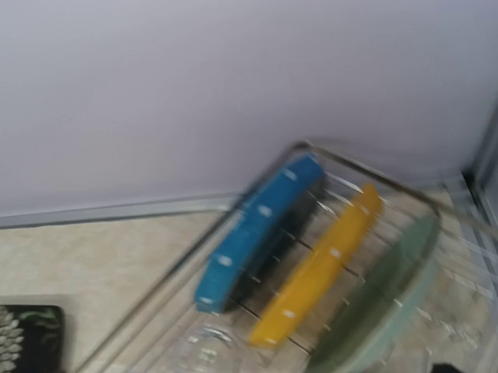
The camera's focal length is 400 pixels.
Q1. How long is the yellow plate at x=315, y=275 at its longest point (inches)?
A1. Roughly 6.5 inches.

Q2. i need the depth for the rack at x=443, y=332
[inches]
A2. Roughly 16.1 inches.

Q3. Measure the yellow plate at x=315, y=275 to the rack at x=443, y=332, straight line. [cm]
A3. Roughly 23.8 centimeters.

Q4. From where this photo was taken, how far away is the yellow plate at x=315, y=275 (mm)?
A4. Roughly 284 millimeters.

